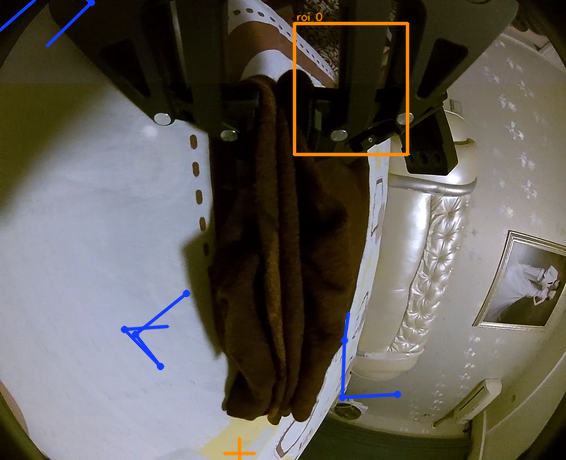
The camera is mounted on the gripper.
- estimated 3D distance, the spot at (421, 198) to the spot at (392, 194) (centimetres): 17.2
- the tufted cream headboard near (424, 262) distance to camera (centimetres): 109.4
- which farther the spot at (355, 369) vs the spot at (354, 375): spot at (354, 375)
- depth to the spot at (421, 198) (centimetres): 98.4
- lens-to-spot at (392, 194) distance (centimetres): 102.7
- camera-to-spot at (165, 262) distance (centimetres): 8.0
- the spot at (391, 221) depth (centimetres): 107.3
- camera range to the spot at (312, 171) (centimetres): 9.3
